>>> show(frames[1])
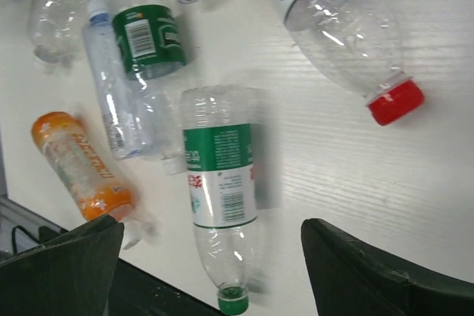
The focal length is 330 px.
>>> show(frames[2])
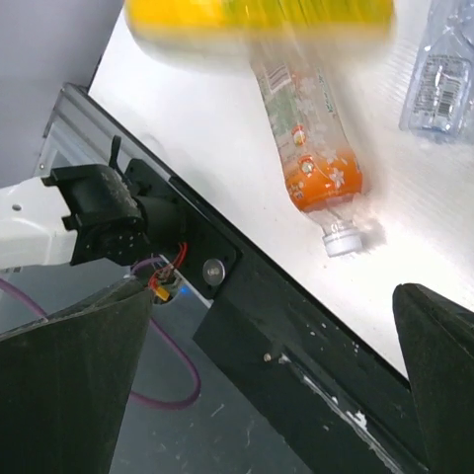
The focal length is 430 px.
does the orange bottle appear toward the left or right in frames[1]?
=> left
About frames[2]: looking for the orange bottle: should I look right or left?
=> right
